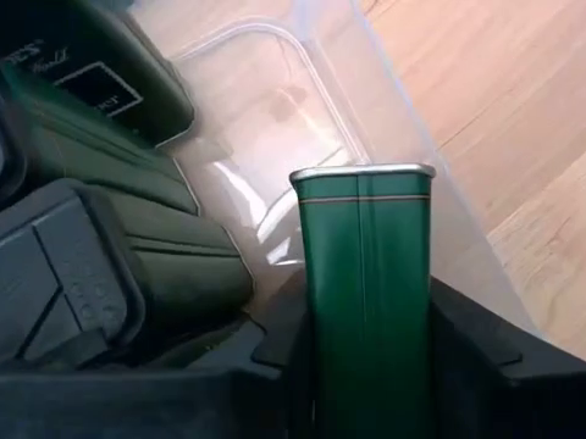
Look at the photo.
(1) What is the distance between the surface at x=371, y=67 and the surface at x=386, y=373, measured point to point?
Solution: 11.6 cm
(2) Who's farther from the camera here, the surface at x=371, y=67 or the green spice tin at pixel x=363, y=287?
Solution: The surface at x=371, y=67
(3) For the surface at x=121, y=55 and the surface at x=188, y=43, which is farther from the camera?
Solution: The surface at x=188, y=43
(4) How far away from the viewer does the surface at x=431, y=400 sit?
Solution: 7.8 cm
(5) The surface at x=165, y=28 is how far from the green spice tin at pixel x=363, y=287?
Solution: 13.5 cm
